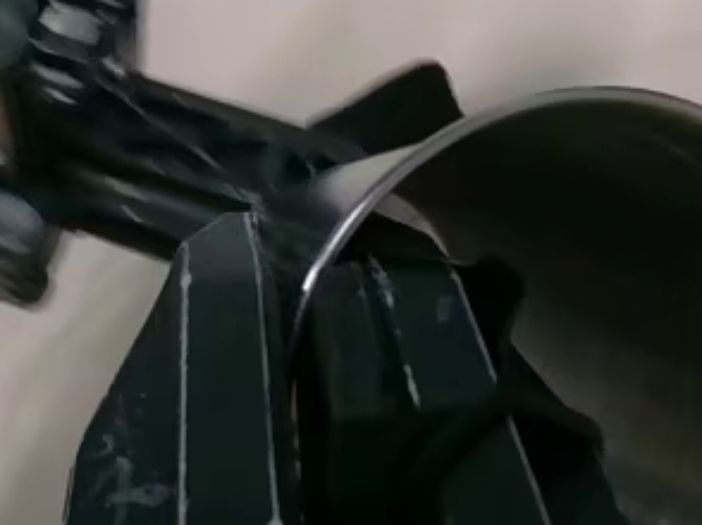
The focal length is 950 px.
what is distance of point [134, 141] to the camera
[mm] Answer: 152
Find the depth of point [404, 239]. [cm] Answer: 8
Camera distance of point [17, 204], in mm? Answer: 156
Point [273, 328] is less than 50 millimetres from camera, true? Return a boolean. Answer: False
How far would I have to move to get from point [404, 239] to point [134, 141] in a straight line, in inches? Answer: 3
